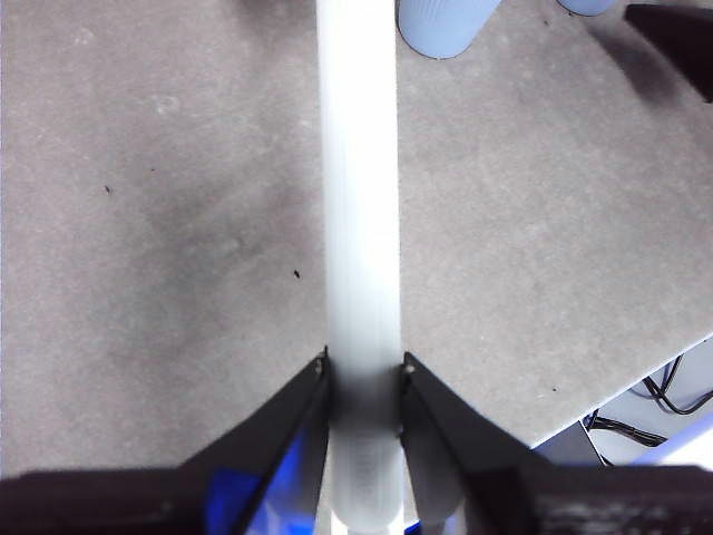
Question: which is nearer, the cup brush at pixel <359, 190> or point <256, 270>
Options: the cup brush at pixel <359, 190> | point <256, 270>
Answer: the cup brush at pixel <359, 190>

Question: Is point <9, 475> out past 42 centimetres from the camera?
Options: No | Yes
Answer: No

